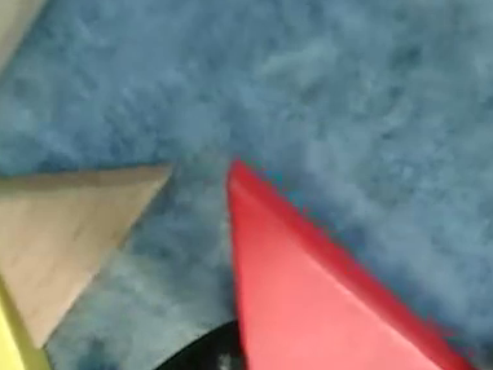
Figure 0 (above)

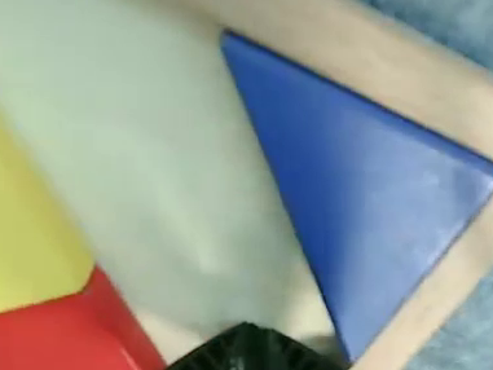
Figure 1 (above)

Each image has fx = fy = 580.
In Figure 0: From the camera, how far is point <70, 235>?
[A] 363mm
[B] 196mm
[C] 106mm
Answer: [C]
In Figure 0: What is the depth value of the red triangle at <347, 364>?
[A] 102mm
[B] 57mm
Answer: [A]
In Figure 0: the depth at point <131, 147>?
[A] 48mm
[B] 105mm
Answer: [B]
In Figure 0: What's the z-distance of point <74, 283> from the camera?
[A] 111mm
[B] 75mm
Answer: [A]
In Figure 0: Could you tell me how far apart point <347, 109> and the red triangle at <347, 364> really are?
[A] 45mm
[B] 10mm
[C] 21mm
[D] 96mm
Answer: [A]
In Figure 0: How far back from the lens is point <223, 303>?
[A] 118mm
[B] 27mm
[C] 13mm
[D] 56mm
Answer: [A]
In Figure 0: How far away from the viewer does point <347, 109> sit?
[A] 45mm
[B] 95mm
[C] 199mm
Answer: [B]
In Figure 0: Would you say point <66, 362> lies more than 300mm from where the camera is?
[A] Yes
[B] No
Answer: [B]
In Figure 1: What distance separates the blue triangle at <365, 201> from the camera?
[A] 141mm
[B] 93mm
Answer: [B]
